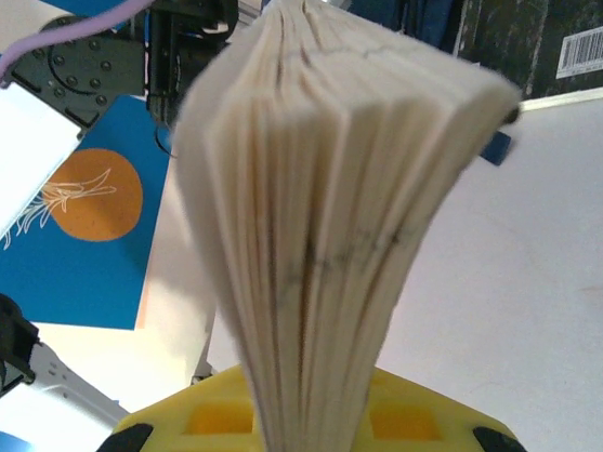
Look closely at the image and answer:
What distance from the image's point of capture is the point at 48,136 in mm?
285

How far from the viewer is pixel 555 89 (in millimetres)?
281

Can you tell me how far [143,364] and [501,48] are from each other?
0.742 meters

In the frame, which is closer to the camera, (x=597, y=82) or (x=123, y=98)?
(x=597, y=82)

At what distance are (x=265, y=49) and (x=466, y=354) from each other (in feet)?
0.998

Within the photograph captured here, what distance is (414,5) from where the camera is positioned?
37.7cm

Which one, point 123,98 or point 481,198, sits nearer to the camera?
point 481,198

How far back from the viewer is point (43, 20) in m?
0.699

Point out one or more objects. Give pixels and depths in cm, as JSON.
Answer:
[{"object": "black book", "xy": [525, 9], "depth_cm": 31.2}, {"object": "barcode", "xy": [592, 42], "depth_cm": 26.5}]

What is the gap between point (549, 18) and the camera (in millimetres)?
294

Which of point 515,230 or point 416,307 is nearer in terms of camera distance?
point 515,230

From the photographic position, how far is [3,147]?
0.278 m

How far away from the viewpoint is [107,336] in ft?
2.436

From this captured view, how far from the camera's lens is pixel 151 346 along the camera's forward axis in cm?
78.1

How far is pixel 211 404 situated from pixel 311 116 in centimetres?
4.9

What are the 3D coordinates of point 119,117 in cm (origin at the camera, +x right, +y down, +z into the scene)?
(-32.4, -19.4, 75.8)

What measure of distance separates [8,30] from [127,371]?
1.964 ft

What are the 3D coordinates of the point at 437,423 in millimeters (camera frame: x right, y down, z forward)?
(21, 30, 63)
